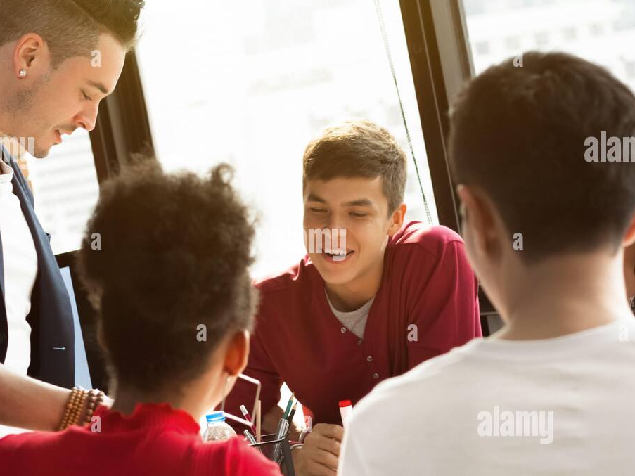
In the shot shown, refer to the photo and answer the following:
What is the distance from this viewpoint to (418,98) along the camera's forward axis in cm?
290

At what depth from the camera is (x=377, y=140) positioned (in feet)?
7.13

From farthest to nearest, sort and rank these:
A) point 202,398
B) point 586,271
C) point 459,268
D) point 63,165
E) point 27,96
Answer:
point 63,165
point 459,268
point 27,96
point 202,398
point 586,271

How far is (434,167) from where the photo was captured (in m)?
2.90

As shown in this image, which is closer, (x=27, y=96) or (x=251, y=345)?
(x=27, y=96)

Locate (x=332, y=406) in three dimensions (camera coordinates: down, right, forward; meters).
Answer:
(0.41, 0.04, 2.10)

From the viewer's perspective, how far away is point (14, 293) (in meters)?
1.73

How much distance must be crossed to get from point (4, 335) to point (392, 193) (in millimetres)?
994

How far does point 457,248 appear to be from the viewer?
2186 millimetres

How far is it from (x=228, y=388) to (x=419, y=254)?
40.5 inches

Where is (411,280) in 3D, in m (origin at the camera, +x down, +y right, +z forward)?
(0.10, 0.23, 2.12)

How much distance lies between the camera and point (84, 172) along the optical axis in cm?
381

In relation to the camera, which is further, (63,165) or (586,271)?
(63,165)

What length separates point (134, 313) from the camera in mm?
1078

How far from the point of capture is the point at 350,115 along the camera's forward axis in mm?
3181

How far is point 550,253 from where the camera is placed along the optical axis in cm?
93

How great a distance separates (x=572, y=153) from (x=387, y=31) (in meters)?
2.17

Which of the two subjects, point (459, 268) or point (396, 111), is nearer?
point (459, 268)

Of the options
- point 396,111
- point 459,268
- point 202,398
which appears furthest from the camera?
point 396,111

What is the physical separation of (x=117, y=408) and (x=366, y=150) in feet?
3.89

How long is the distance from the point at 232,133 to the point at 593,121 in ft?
8.89

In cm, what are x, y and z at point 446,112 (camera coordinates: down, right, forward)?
(-41, 42, 287)

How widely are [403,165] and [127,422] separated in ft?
4.46
